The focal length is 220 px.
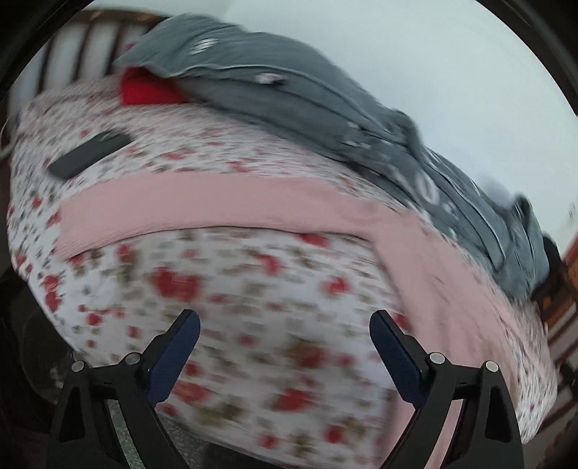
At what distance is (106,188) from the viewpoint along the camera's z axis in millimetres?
177

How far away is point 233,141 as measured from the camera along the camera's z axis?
402mm

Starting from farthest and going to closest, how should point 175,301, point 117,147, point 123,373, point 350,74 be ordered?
point 350,74 > point 117,147 > point 175,301 > point 123,373

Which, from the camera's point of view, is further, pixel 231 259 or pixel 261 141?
pixel 261 141

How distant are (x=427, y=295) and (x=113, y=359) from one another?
1.087 ft

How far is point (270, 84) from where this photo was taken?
0.44 metres

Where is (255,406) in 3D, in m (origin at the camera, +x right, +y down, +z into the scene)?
(-0.019, 0.097, 0.112)

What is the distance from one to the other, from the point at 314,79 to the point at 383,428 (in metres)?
0.65

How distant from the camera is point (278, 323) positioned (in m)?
0.16

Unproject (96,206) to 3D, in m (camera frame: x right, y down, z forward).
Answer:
(-0.185, -0.044, 0.157)

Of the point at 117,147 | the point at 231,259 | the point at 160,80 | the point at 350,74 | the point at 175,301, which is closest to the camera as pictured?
the point at 175,301

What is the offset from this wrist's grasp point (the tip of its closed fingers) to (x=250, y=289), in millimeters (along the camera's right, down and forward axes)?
(-27, -4, 44)

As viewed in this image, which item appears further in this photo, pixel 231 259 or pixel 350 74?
pixel 350 74

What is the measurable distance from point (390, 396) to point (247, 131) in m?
0.59

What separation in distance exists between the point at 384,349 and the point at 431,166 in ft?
2.12

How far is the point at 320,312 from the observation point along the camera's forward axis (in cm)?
18.6

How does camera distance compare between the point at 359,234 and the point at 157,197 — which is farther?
the point at 359,234

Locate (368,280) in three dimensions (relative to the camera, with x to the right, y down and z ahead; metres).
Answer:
(0.093, 0.033, 0.234)

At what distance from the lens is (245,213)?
233mm

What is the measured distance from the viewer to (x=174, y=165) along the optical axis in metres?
0.26

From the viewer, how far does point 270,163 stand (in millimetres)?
374

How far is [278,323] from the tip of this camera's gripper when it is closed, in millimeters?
40

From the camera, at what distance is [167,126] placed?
1.163 feet

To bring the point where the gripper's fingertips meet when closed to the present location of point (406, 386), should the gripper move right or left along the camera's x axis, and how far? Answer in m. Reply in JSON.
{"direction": "right", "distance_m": 0.050}

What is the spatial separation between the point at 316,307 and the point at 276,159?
0.31 meters

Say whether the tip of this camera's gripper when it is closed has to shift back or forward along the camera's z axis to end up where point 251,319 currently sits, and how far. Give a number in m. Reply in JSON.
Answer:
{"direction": "forward", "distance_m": 0.027}

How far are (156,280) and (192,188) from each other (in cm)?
12.5
